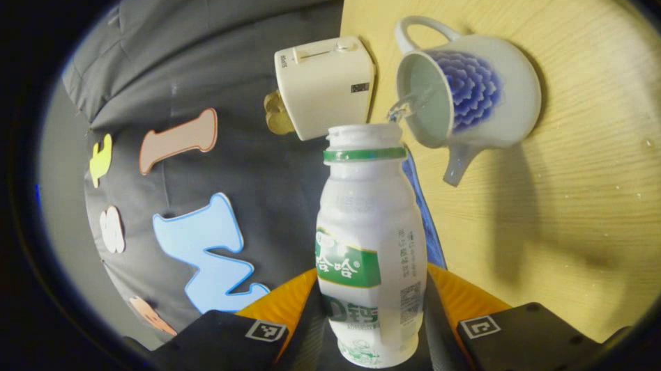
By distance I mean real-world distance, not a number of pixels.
The spot at 441,296 and the spot at 213,101 sit about 76.8cm from each other.
The distance between the lens and the spot at 213,101 is 59.7cm.
From the lens, the spot at 517,272 is about 17.0cm away.
The vector from the spot at 480,278 to the spot at 517,272 has a length of 9.7cm.
The scene depth at the spot at 480,278 is 25.5cm.
The scene depth at the spot at 192,154 is 56.9cm.
The scene depth at the spot at 460,18 is 12.5cm.
The vector from the spot at 362,112 to the spot at 460,18 has a length of 32.5cm.
